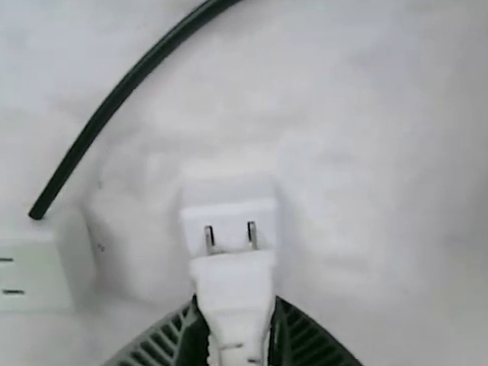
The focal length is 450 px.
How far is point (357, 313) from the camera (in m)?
0.150
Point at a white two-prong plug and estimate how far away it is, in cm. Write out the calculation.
Position in the image: (240, 291)
Endpoints: (197, 300), (273, 293)
Apparent span = √((273 - 197)² + (300 - 293)²) = 76 px
Actual span ≈ 2.0 cm
Depth = focal length · actual span / apparent span = 450 · 2.0 / 76 = 11.8 cm
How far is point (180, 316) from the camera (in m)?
0.117
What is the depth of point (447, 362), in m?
0.163
